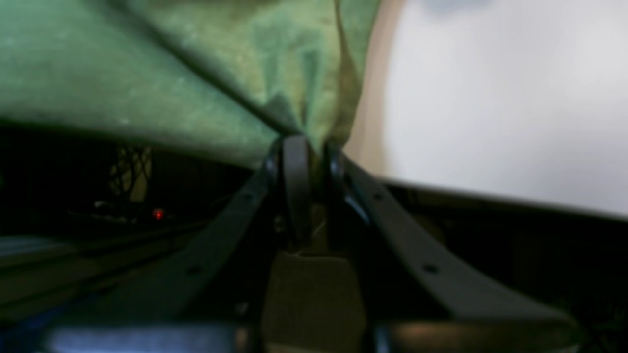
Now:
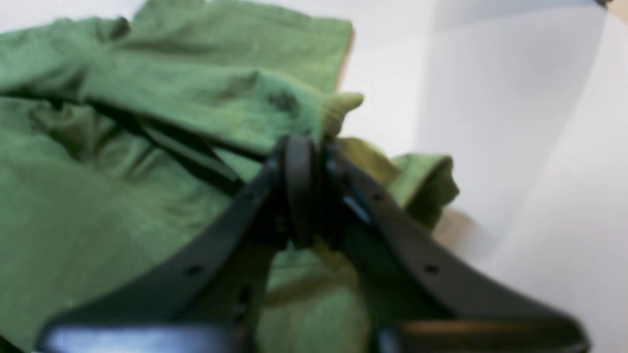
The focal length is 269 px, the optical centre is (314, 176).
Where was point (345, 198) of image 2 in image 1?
on the gripper
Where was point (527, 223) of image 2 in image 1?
out of view
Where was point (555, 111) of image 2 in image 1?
out of view
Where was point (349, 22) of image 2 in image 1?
out of view
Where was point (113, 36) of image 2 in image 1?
out of view
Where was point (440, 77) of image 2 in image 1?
out of view
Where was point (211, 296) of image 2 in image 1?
on the gripper
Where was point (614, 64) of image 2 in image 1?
out of view
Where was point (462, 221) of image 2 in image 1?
out of view
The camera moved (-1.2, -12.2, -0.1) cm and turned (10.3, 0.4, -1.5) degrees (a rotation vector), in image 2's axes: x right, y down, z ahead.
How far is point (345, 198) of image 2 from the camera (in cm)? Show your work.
Same point in image 1: it moves with the camera, so can't triangulate
Depth by eye: about 8.8 cm
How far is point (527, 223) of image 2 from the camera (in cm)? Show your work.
Same point in image 1: out of view, so can't triangulate
Depth by eye: about 17.6 cm
